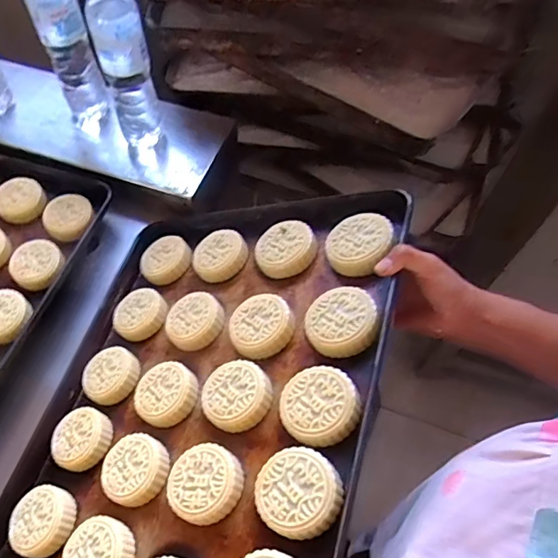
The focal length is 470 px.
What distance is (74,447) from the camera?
1.617 ft

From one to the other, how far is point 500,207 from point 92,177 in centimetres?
90.4

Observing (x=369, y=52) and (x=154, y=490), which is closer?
(x=154, y=490)

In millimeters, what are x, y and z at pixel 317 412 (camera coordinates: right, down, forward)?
(33, 121, 406)

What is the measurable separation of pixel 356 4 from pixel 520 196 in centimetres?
61.9

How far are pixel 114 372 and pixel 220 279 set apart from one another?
0.576 ft

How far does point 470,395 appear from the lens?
4.812ft

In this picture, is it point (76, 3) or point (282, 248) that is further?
point (76, 3)

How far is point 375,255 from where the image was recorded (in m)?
0.506

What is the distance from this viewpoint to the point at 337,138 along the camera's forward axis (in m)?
0.913

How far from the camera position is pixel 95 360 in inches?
22.25

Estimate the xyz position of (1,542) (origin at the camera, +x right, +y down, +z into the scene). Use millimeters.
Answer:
(-302, 285, 450)

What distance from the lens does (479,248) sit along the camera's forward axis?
49.67 inches

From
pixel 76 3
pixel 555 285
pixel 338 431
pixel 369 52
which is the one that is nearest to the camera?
pixel 338 431

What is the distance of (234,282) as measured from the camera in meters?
0.597

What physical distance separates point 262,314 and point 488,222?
0.881 metres

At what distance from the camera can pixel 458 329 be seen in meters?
0.484

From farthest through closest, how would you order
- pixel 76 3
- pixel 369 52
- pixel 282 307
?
1. pixel 369 52
2. pixel 76 3
3. pixel 282 307

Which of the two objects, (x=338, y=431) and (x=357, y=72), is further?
(x=357, y=72)

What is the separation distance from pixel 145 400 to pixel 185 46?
60.0 centimetres

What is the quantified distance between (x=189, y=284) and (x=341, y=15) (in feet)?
1.506

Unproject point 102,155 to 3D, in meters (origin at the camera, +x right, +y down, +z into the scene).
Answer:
(-0.297, -0.198, 0.803)

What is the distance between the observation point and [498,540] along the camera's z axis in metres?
0.275
